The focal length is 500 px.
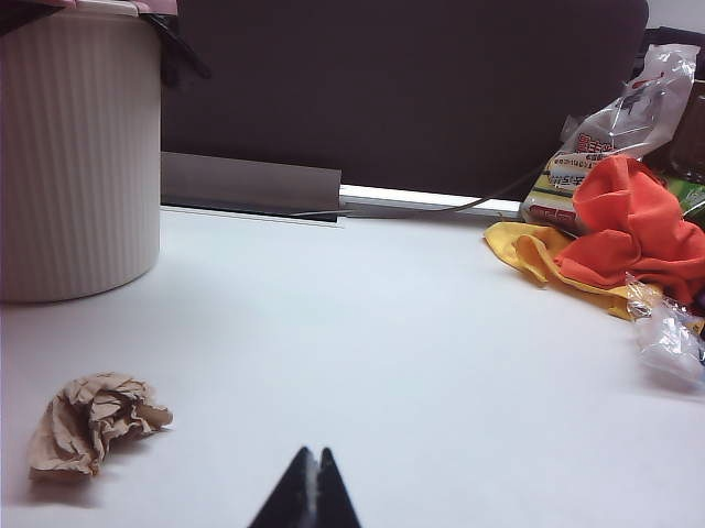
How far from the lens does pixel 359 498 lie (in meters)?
0.294

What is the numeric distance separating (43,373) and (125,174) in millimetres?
180

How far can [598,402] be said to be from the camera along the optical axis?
400 mm

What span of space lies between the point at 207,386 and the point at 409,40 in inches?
22.73

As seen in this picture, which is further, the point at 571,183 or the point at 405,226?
the point at 405,226

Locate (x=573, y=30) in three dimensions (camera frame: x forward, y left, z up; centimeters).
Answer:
(72.1, -30.7, 33.3)

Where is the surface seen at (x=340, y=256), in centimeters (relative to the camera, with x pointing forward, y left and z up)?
(61.0, 2.2, 0.7)

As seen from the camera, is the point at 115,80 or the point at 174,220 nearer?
the point at 115,80

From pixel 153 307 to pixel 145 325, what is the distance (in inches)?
1.21

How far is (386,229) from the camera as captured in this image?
0.712 metres

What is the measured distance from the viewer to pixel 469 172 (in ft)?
2.670

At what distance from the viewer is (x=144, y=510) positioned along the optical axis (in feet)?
0.894

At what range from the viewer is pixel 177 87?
0.455 meters

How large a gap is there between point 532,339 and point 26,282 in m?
0.456

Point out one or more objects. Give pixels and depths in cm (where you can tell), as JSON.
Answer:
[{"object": "orange cloth", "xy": [635, 224], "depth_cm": 58.3}, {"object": "yellow cloth", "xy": [528, 251], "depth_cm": 61.8}, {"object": "clear wrapper", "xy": [665, 336]}, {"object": "printed plastic bag", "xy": [617, 132], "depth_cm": 66.7}]

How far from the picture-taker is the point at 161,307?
0.463 m

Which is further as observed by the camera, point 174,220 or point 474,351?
point 174,220

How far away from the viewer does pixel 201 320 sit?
0.450 m
